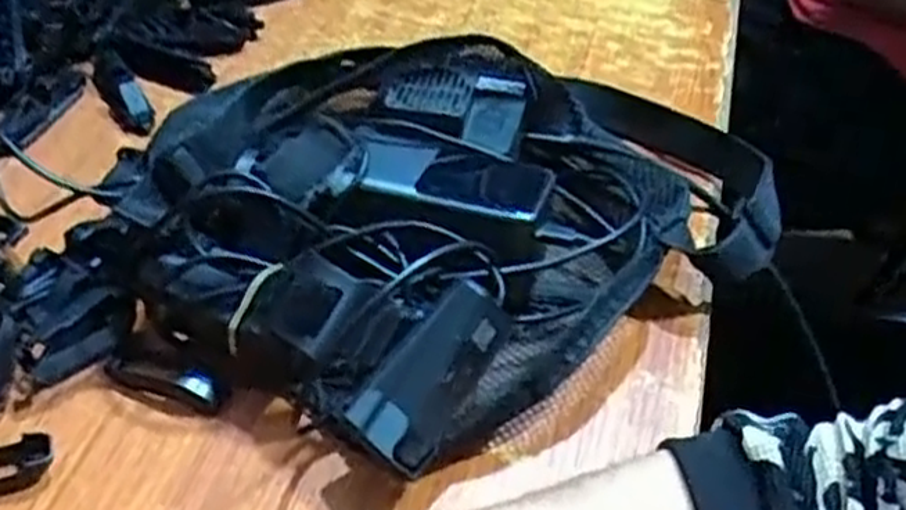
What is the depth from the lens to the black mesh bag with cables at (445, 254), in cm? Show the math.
Edge pixels: (116, 213), (779, 213)
True span across the view ≈ 31.2 cm
Apparent span = 779 − 116 = 663 px
Focal length ≈ 960 px
Distance = focal length × true span ÷ apparent span = 960 × 31.2 ÷ 663 = 45.2 cm
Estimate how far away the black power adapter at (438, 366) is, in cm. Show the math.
Edge pixels: (482, 288), (375, 452)
True span across the view ≈ 7.4 cm
Apparent span = √((482 − 375)² + (452 − 288)²) = 196 px
Distance = focal length × true span ÷ apparent span = 960 × 7.4 ÷ 196 = 36.2 cm
